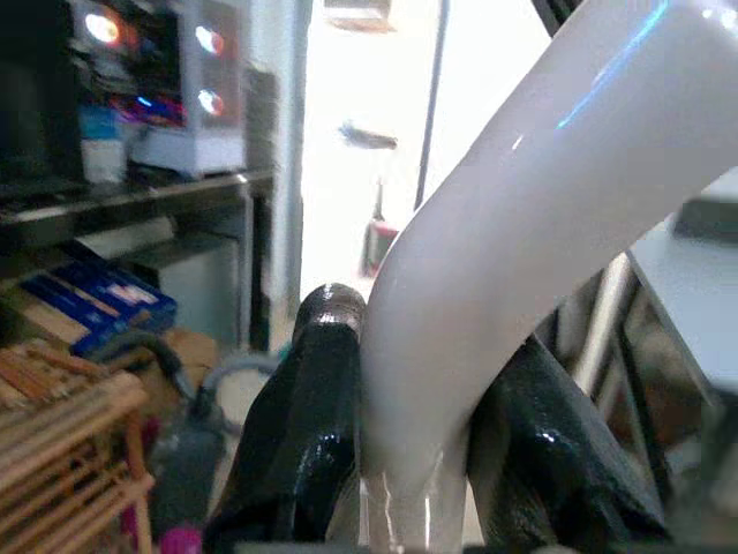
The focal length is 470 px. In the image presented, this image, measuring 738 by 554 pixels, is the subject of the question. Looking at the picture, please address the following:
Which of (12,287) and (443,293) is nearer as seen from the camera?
(443,293)

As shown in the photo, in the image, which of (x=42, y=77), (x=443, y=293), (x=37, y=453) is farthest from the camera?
(x=42, y=77)

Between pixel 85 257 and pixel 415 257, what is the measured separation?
1231 mm

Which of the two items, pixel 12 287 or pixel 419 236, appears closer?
pixel 419 236

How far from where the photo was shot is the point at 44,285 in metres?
0.970

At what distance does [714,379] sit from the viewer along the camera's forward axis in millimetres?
466

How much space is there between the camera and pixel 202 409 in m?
0.935

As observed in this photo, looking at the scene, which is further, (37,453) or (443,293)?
(37,453)

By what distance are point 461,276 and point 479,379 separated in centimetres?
1.6

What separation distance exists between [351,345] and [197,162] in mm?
1221

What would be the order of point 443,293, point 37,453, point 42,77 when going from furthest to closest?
1. point 42,77
2. point 37,453
3. point 443,293

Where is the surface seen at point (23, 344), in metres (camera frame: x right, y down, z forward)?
(-0.614, 0.130, 0.825)

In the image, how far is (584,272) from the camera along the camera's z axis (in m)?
0.061

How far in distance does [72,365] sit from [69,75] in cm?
52.1

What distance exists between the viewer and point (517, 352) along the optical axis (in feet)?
0.221

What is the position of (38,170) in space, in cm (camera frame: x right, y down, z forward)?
(-59.5, -18.2, 83.5)

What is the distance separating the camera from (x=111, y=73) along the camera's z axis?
42.40 inches

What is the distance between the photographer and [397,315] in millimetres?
62

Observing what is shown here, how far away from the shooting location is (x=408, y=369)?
2.56 inches

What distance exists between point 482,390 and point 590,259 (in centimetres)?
2.3

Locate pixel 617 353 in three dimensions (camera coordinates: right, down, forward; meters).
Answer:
(0.556, 0.183, 1.036)

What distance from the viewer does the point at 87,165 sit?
90.9cm
